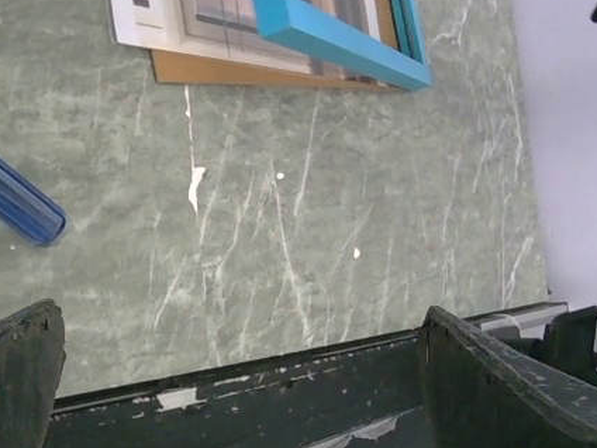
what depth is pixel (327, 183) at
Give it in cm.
51.0
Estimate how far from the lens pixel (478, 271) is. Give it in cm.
69.3
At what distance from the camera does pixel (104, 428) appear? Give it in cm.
33.0
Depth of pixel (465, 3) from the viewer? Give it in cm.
76.0
